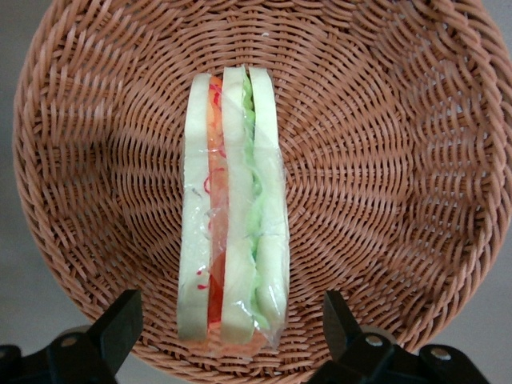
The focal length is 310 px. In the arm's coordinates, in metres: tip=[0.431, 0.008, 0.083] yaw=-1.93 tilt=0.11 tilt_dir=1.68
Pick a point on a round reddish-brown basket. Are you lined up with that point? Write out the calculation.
Round reddish-brown basket: at (384, 160)
Going straight down, the gripper lands at: (235, 295)
Offset right in the picture ≈ 0.091 m
Offset up in the picture ≈ 0.065 m
Picture right, in the arm's axes = (cos(yaw), sin(yaw)) = (cos(-1.93), sin(-1.93)) = (-0.352, -0.936)
Picture up, in the arm's axes = (-sin(yaw), cos(yaw)) = (0.936, -0.352)
Move = offset right × picture right + offset up × picture up = 0.091 × (-0.352, -0.936) + 0.065 × (0.936, -0.352) = (0.029, -0.108) m
Target = tip + move = (0.431, 0.008) + (0.029, -0.108) = (0.460, -0.100) m
Length of the move = √(0.029² + (-0.108)²) = 0.112 m
Lined up (within 0.02 m)? 0.112 ≥ 0.02, so no
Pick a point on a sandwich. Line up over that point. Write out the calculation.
Sandwich: at (233, 208)
Going straight down, the gripper lands at: (235, 295)
Offset right in the picture ≈ 0.002 m
Offset up in the picture ≈ 0.051 m
Picture right, in the arm's axes = (cos(yaw), sin(yaw)) = (cos(-1.93), sin(-1.93)) = (-0.352, -0.936)
Picture up, in the arm's axes = (-sin(yaw), cos(yaw)) = (0.936, -0.352)
Move = offset right × picture right + offset up × picture up = 0.002 × (-0.352, -0.936) + 0.051 × (0.936, -0.352) = (0.047, -0.020) m
Target = tip + move = (0.431, 0.008) + (0.047, -0.020) = (0.478, -0.012) m
Length of the move = √(0.047² + (-0.020)²) = 0.051 m
Lined up before the move (within 0.02 m)? 0.051 ≥ 0.02, so no
